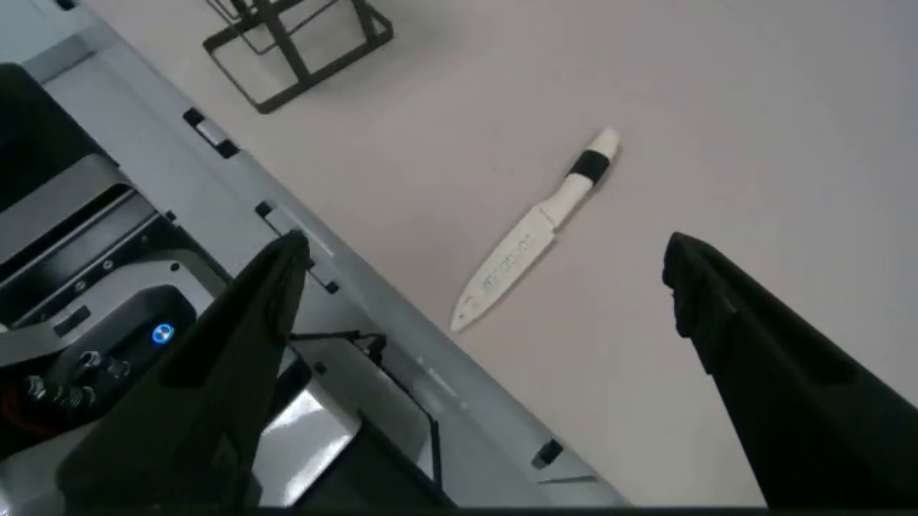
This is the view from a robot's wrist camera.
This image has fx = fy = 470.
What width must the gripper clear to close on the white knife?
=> 1.0 in.
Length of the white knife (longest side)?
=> 6.6 in.
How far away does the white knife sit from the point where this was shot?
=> 11.9 in.
